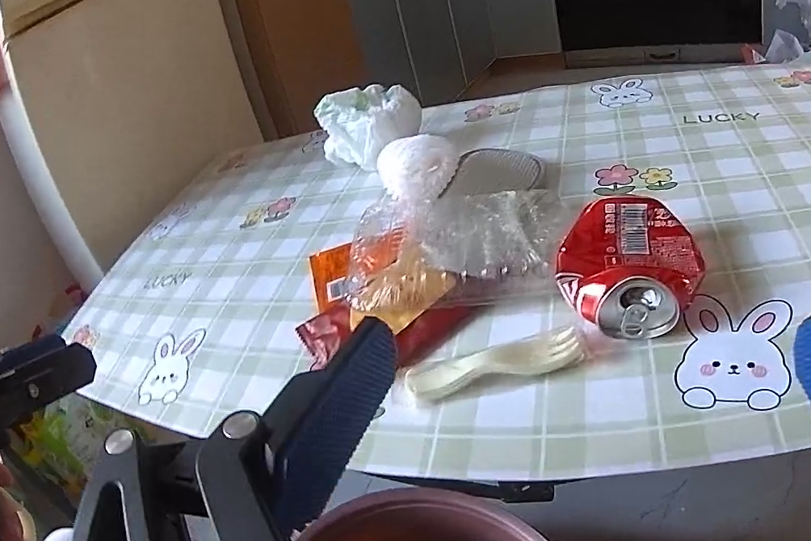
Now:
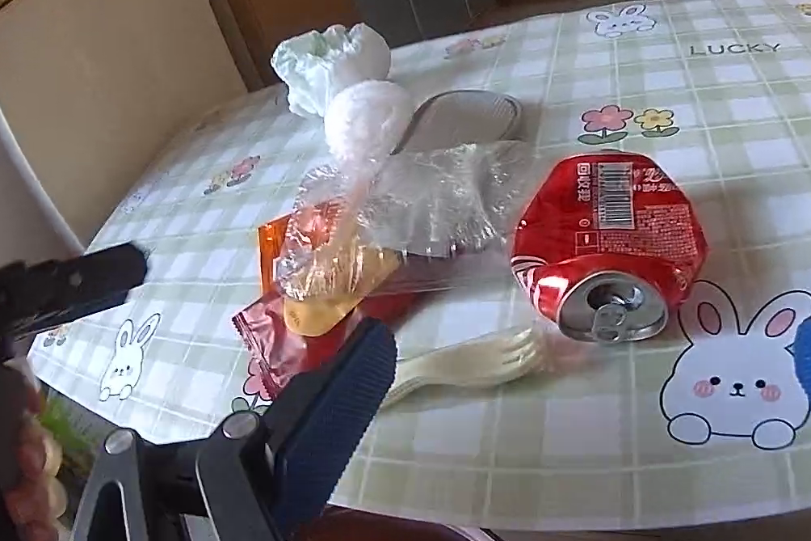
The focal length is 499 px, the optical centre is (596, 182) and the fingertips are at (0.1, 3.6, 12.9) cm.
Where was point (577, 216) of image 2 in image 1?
[605, 245]
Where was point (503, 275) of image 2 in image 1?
[542, 292]
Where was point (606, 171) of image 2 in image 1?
[626, 211]
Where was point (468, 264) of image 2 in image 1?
[513, 284]
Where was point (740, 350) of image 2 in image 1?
[734, 342]
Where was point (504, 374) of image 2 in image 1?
[551, 363]
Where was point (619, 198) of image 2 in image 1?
[637, 231]
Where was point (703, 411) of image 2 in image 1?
[708, 385]
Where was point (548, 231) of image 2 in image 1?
[584, 255]
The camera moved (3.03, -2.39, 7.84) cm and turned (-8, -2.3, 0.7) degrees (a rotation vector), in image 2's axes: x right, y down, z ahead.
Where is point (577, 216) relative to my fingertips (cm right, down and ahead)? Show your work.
In image 1: (605, 245)
Lens distortion: small
With the camera's turn undone = (605, 245) rotated by (8, 2.3, -0.7) degrees = (625, 175)
Shift in x = 625 - 577 = 48 px
Pixels from centre = 625 - 596 = 29 px
Depth = (focal length * move right - pixels from centre * move ahead) / shift = (499 * 3.03 - 29 * 7.84) / 48 = (1511.97 - 227.36) / 48 = 1284.61 / 48 = 26.8 cm
Right of the camera = (x - centre x) * depth / focal length = (577 - 596) * 26.8 / 499 = -1.0 cm
Down from the camera = (y - centre y) * depth / focal length = (216 - 182) * 26.8 / 499 = 1.8 cm
From the fingertips = (right, down, depth) - fingertips = (-1.0, 1.8, 26.8) - (0.1, 3.6, 12.9) = (-1.1, -1.8, 13.9) cm
Between the fingers? no
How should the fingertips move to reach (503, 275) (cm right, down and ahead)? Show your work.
In image 1: (542, 292)
Lens distortion: small
With the camera's turn undone = (542, 292) rotated by (8, 2.3, -0.7) degrees = (564, 221)
Shift in x = 564 - 503 = 61 px
Pixels from centre = 564 - 596 = -32 px
Depth = (focal length * move right - pixels from centre * move ahead) / shift = (499 * 3.03 - (-32) * 7.84) / 61 = (1511.97 - (-250.88)) / 61 = 1762.85 / 61 = 28.9 cm
Right of the camera: about -5.5 cm
Down from the camera: about 5.5 cm
From the fingertips = (right, down, depth) - fingertips = (-5.5, 5.5, 28.9) - (0.1, 3.6, 12.9) = (-5.6, 1.9, 16.0) cm
Between the fingers? no
